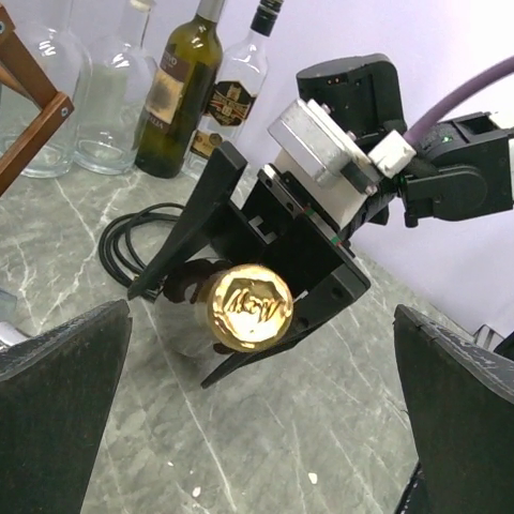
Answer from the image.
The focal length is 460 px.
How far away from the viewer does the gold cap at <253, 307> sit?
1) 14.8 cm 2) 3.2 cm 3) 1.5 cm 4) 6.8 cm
1) 14.8 cm

